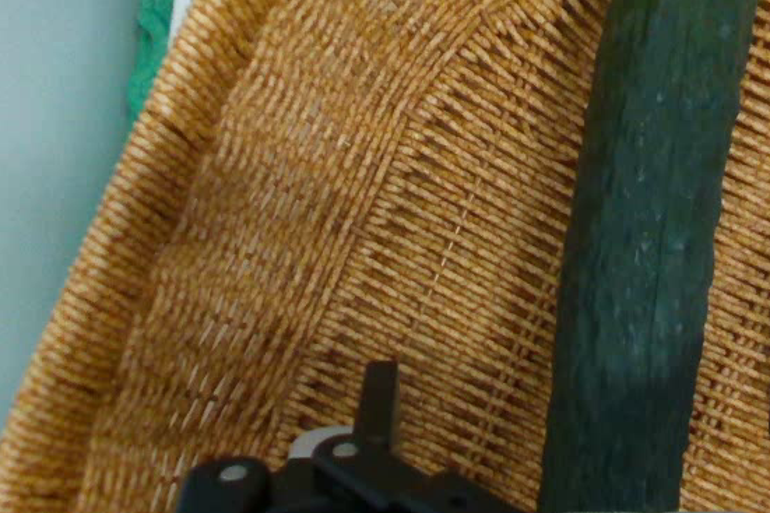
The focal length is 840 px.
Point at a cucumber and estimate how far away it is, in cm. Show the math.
Position in the image: (637, 256)
Edge pixels: (571, 223), (712, 245)
Span in pixels = √((712 - 571)² + (245 - 223)²) = 143 px
Real span ≈ 3.6 cm
Depth = focal length · real span / span in pixels = 840 · 3.6 / 143 = 21.1 cm
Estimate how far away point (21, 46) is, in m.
0.440
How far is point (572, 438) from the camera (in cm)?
21.0
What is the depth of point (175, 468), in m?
0.247
